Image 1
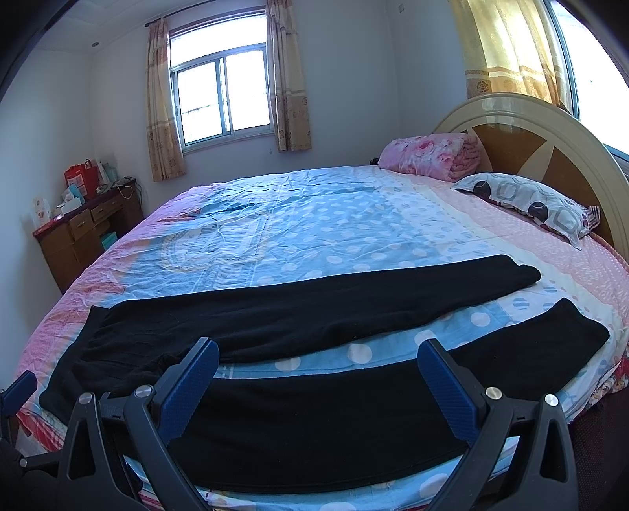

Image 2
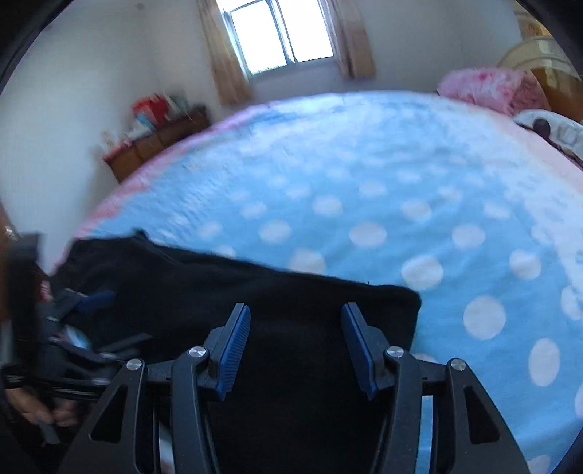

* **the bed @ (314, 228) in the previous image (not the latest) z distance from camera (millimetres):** 602
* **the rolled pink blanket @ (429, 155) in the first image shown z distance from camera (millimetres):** 1052
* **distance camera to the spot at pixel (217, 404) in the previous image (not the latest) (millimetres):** 217
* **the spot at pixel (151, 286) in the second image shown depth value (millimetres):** 179
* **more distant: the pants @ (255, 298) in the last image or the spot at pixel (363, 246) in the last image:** spot at pixel (363, 246) in the last image
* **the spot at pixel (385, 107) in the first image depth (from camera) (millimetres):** 1954
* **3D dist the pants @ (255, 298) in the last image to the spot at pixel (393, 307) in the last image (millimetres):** 89
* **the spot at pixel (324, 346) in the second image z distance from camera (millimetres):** 117
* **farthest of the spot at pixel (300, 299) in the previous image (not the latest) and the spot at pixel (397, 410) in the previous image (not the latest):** spot at pixel (300, 299) in the previous image (not the latest)
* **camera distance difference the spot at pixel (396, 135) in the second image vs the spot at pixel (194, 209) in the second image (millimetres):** 53
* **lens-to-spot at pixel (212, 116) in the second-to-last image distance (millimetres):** 1870
